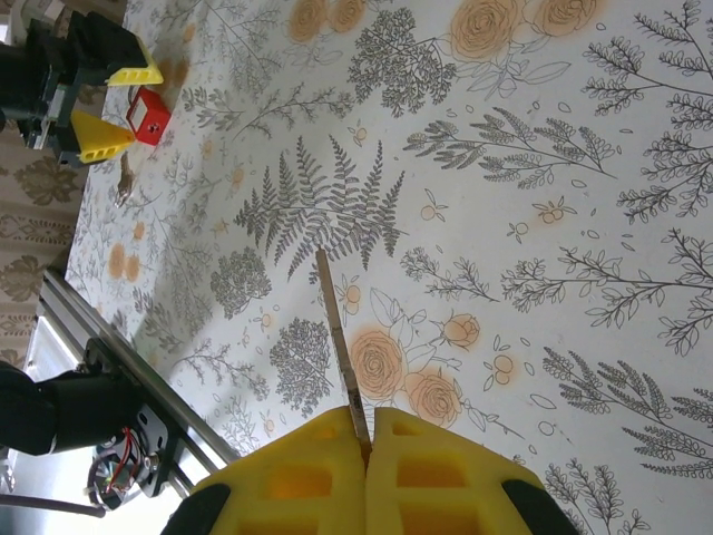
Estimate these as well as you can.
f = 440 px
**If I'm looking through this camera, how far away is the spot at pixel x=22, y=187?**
57.4cm

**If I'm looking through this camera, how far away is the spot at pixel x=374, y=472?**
6.6cm

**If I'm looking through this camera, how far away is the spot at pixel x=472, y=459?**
6.9cm

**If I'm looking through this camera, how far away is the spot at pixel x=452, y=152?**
23.1cm

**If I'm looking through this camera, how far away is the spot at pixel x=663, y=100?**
17.4cm

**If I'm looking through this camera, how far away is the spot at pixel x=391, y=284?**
24.7cm

